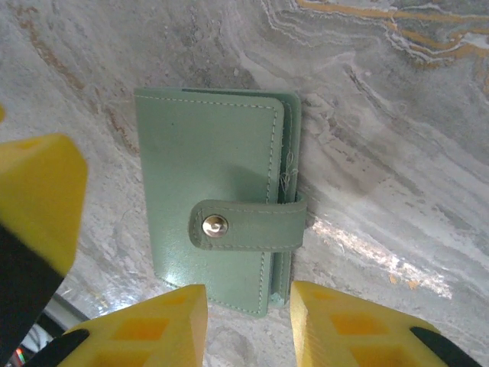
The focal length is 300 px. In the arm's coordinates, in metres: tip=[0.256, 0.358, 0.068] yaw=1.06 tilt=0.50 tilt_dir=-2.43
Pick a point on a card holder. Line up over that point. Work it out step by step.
Card holder: pixel (215, 222)
Spot straight below the gripper: (282, 254)
Error right in the picture ~ -0.024 m
Error up in the picture ~ 0.014 m
Picture right, in the arm's axes = (cos(yaw), sin(yaw)) = (cos(1.06), sin(1.06)) = (0.489, 0.872)
Picture up, in the arm's axes = (-sin(yaw), cos(yaw)) = (-0.872, 0.489)
Move = error right * picture right + error up * picture up = -0.024 * (0.489, 0.872) + 0.014 * (-0.872, 0.489) = (-0.024, -0.014) m
Target = tip + move = (0.256, 0.358) + (-0.024, -0.014) = (0.232, 0.344) m
Length of the move = sqrt((-0.024)**2 + (-0.014)**2) = 0.028 m
Lined up before moving (within 0.02 m)? 0.028 >= 0.02, so no
